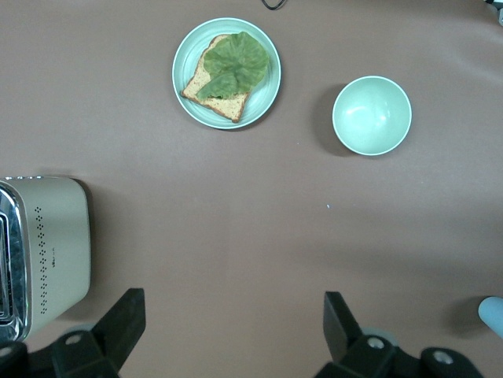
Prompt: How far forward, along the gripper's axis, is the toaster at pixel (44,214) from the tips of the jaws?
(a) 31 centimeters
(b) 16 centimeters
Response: (a) 31 centimeters

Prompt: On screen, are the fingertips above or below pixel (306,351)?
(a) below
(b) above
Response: (b) above

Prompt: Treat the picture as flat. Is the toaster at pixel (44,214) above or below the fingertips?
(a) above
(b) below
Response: (a) above

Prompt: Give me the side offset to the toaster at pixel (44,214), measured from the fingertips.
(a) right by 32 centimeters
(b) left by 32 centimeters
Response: (b) left by 32 centimeters

